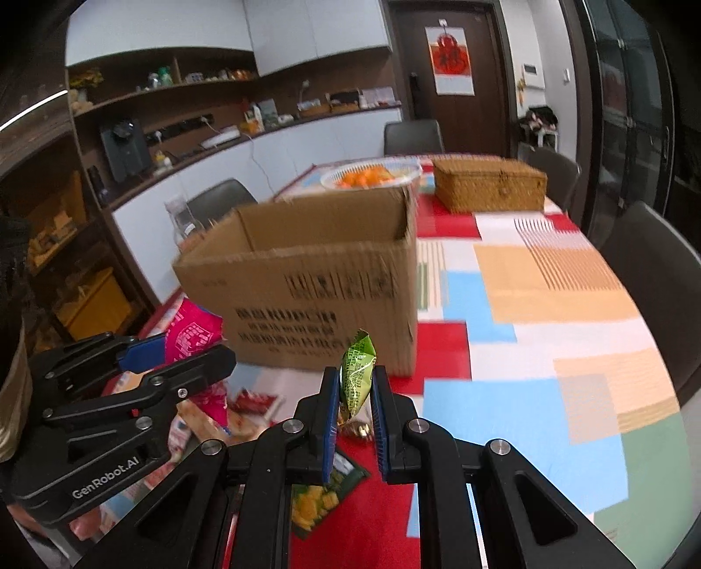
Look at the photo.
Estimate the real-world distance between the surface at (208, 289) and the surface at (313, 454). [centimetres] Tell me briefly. Straight-line distance, the surface at (208, 289) to the surface at (313, 454): 21.6cm.
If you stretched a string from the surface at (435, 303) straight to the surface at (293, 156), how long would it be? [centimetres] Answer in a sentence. The actual distance between the surface at (435, 303) and the surface at (293, 156) is close to 202.5cm.
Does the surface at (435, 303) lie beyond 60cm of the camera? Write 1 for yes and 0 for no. 0
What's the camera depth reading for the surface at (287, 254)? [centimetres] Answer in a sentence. The range from the camera to the surface at (287, 254) is 18.7cm.
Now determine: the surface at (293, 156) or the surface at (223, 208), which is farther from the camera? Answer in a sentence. For the surface at (293, 156) versus the surface at (223, 208), the deeper object is the surface at (293, 156).
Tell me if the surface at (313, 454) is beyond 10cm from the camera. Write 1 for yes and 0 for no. 0
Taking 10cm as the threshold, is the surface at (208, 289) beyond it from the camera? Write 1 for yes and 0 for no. 1
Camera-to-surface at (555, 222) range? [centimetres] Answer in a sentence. The distance from the camera to the surface at (555, 222) is 45.1cm.
